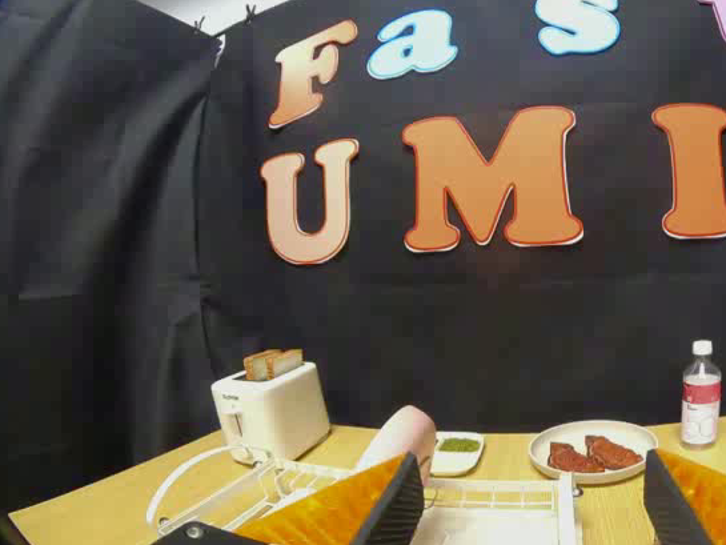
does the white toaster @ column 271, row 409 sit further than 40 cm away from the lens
yes

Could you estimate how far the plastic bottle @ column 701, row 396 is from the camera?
43.9 cm or so.

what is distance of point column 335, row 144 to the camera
About 97.0 cm.

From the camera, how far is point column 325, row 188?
I'd estimate 98.0 cm.

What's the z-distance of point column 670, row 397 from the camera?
I'd say 61.6 cm.

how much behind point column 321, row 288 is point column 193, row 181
20.6 cm.

